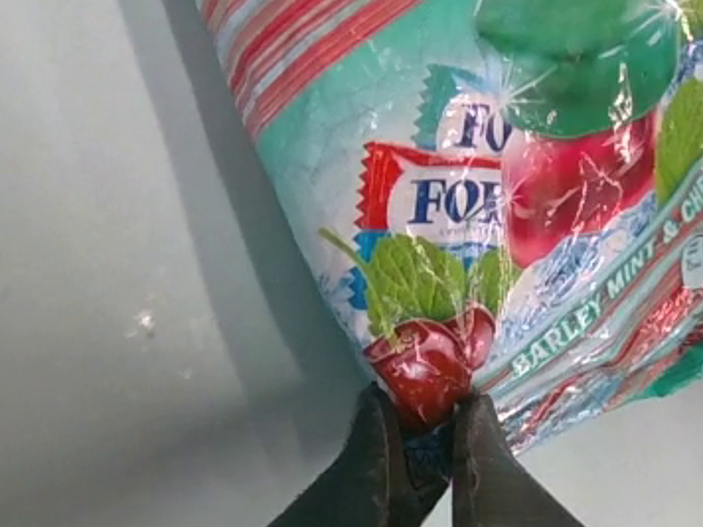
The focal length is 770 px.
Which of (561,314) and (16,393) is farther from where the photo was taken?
(561,314)

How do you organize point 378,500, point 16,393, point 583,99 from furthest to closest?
point 583,99 > point 16,393 > point 378,500

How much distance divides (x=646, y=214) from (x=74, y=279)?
0.355 ft

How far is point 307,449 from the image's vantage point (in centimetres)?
14.4

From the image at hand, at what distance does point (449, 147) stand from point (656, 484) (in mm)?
138

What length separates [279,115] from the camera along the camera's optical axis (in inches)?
4.84

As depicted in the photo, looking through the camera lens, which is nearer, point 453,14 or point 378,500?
point 378,500

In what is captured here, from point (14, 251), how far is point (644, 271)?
0.117m

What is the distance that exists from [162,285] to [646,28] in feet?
0.327

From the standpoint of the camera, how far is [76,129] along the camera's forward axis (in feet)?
0.411

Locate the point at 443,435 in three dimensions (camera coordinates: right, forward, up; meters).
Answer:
(0.014, 0.117, -0.027)

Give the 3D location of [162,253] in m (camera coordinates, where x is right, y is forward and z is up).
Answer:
(-0.031, 0.131, 0.001)

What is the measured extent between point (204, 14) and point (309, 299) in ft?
0.170

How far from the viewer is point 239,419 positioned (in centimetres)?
13.7

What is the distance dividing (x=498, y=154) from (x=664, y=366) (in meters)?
0.077

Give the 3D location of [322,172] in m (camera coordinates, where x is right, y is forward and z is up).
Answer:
(-0.004, 0.123, 0.014)

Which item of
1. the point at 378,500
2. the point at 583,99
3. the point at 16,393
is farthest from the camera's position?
the point at 583,99

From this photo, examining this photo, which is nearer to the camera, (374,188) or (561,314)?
(374,188)

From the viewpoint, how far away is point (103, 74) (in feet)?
0.422

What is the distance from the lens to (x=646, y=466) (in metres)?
0.208

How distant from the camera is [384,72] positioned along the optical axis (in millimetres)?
122

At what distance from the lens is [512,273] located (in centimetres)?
13.6

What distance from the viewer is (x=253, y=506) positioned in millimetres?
137
